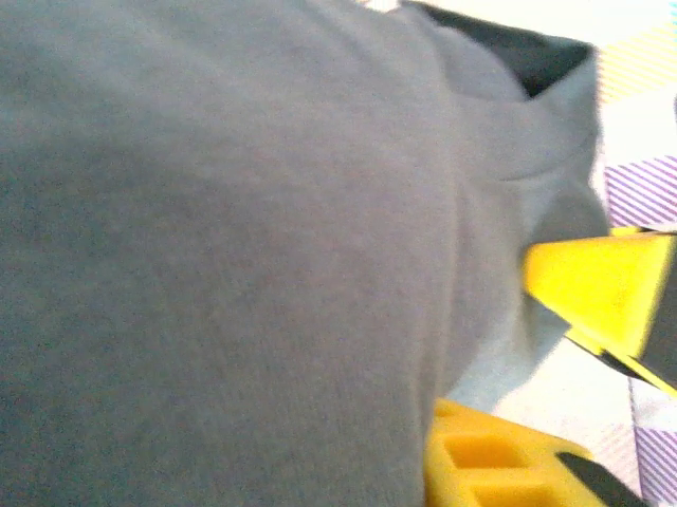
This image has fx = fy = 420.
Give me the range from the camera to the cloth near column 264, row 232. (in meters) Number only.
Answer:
0.061
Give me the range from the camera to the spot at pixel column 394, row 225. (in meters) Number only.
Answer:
0.079
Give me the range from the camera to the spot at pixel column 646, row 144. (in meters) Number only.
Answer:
0.543
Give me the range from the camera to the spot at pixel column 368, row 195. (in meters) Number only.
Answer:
0.078
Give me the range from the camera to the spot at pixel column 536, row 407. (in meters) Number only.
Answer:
0.300
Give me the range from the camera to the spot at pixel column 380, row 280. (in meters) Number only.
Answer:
0.072
